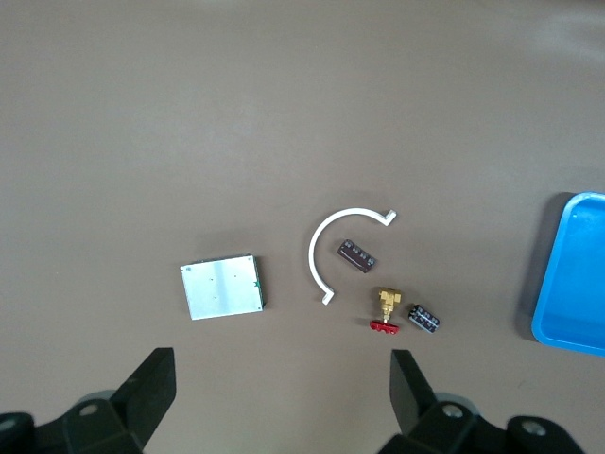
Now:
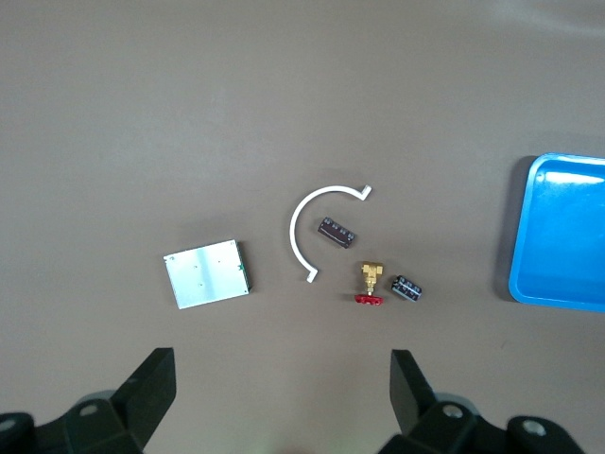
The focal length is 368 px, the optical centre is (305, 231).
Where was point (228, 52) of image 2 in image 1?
[260, 64]
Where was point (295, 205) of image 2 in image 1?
[316, 225]
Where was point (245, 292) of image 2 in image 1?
[259, 309]
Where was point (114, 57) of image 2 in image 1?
[146, 62]
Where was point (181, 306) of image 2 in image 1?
[194, 318]
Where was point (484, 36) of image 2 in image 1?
[528, 64]
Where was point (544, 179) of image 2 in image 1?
[580, 217]
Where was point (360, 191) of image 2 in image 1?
[384, 216]
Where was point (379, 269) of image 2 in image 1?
[397, 297]
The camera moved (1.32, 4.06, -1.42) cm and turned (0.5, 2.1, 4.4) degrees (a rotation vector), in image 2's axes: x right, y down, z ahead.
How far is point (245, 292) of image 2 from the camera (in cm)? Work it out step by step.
Same point in image 1: (259, 309)
Lens distortion: small
With the camera's turn undone = (259, 309) rotated by (-0.5, -2.1, -4.4) degrees = (251, 317)
Shift in y = 317 − 292 = 25 px
Pixels from centre = 317 − 231 = 86 px
Depth = (focal length × move down − pixels from centre × move ahead) ÷ shift = (368 × 4.06 − 86 × (-1.42)) ÷ 25 = (1494.08 − (-122.12)) ÷ 25 = 1616.2 ÷ 25 = 64.6 cm
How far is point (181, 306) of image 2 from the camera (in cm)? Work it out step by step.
Same point in image 1: (194, 318)
Lens distortion: small
With the camera's turn undone = (194, 318) rotated by (-0.5, -2.1, -4.4) degrees = (186, 331)
Shift in y = 331 − 306 = 25 px
Pixels from centre = 331 − 231 = 100 px
Depth = (focal length × move down − pixels from centre × move ahead) ÷ shift = (368 × 4.06 − 100 × (-1.42)) ÷ 25 = (1494.08 − (-142)) ÷ 25 = 1636.08 ÷ 25 = 65.4 cm
